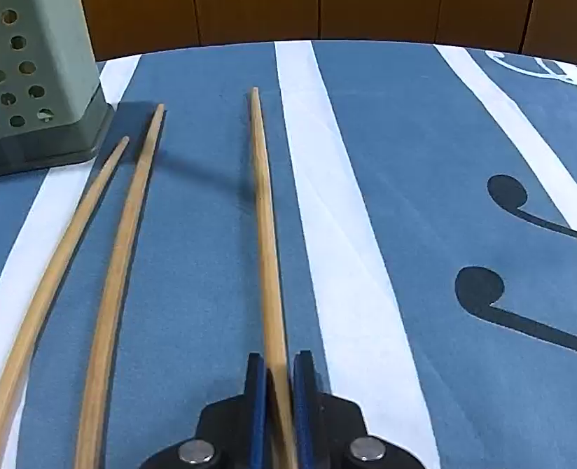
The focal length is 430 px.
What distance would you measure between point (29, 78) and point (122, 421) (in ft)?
0.547

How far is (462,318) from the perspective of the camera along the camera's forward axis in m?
0.144

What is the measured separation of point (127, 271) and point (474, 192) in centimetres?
16.0

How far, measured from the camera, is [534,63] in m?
0.326

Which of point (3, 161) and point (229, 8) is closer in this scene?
point (3, 161)

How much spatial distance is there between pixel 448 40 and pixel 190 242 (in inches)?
59.94

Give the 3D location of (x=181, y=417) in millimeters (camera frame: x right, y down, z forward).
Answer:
(-33, 56, 120)

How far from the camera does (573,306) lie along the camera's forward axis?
14.6cm

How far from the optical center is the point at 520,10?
1277mm

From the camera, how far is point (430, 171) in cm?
20.4

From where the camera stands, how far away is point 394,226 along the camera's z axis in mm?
177

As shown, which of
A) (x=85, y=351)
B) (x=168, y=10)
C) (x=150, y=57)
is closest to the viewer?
(x=85, y=351)

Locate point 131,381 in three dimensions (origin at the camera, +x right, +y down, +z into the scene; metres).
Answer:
(-0.051, 0.048, 0.128)

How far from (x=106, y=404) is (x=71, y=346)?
1.12 inches

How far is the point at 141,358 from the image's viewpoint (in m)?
0.134

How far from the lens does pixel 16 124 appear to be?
192mm

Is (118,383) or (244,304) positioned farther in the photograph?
(244,304)

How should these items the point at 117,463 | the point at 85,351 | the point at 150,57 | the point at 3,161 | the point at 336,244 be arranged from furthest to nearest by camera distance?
1. the point at 150,57
2. the point at 3,161
3. the point at 336,244
4. the point at 85,351
5. the point at 117,463

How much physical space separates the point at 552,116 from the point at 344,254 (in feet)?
0.693

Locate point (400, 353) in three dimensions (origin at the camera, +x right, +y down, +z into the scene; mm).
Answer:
(37, 39, 136)

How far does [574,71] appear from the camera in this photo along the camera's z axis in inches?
12.92

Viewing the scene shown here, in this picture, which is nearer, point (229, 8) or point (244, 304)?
point (244, 304)

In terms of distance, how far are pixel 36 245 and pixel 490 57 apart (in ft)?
1.192
